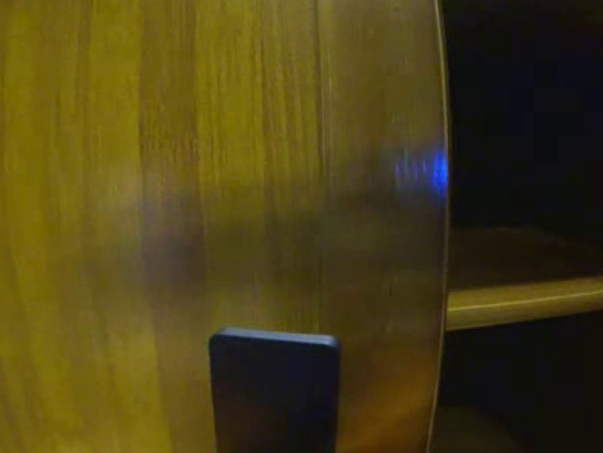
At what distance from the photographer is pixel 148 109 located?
0.436ft

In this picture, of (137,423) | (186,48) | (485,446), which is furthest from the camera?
(485,446)

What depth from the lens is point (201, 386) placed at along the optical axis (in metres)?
0.146

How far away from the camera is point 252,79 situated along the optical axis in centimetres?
12.8

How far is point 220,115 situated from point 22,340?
0.115m

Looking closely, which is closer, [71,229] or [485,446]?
[71,229]

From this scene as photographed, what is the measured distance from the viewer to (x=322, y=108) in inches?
5.01

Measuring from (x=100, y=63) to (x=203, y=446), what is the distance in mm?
146

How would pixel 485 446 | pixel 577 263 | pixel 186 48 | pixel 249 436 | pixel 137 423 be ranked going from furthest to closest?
pixel 485 446
pixel 577 263
pixel 137 423
pixel 186 48
pixel 249 436

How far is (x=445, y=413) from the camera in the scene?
0.530 m

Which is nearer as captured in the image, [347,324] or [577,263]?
[347,324]

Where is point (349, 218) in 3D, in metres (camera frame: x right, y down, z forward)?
(0.013, -0.002, 0.131)

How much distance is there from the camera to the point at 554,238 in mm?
404

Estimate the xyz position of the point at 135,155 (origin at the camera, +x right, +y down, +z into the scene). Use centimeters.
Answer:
(-4.8, -2.4, 13.6)

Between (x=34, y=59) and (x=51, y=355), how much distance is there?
0.380ft

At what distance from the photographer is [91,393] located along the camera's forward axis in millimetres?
153

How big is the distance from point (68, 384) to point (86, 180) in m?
0.084

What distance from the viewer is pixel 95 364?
0.150 m

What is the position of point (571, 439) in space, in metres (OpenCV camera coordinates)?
(0.273, 0.237, 0.394)

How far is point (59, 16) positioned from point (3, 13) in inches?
1.06

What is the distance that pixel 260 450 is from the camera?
0.348ft

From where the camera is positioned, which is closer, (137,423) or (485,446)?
(137,423)
